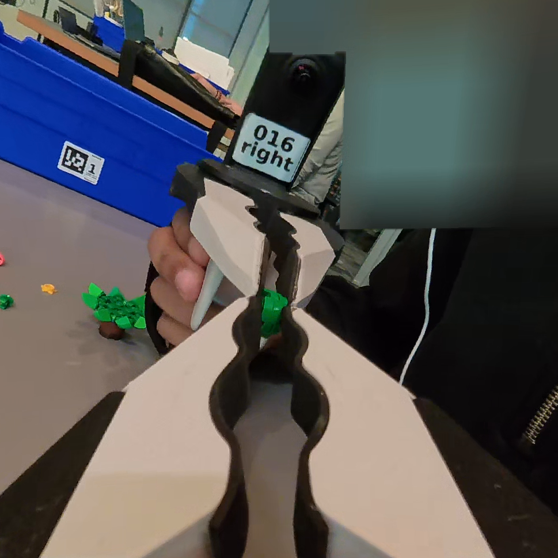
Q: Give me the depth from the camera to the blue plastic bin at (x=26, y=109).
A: roughly 49 cm
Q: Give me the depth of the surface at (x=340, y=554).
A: roughly 6 cm
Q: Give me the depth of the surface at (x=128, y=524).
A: roughly 6 cm
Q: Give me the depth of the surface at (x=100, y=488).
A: roughly 7 cm
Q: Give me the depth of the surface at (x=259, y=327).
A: roughly 12 cm
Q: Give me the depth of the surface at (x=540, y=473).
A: roughly 19 cm
